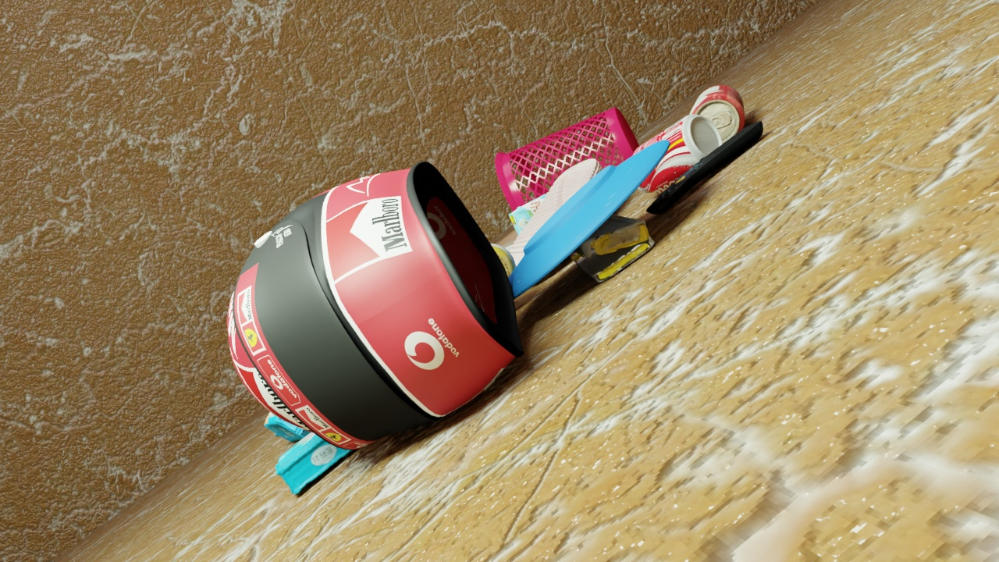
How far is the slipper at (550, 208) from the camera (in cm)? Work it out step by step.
Opposite edges: (592, 158), (510, 253)
Real size across the view ≈ 16.5 cm
Size in pixels = √((592 - 510)² + (253 - 158)²) = 125 px
Focal length ≈ 720 px
Distance = focal length × real size / size in pixels = 720 × 16.5 / 125 = 95.0 cm
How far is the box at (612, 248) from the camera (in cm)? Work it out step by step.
Opposite edges: (585, 272), (643, 221)
Real size across the view ≈ 7.8 cm
Size in pixels = √((643 - 585)² + (272 - 221)²) = 77 px
Distance = focal length × real size / size in pixels = 720 × 7.8 / 77 = 72.9 cm
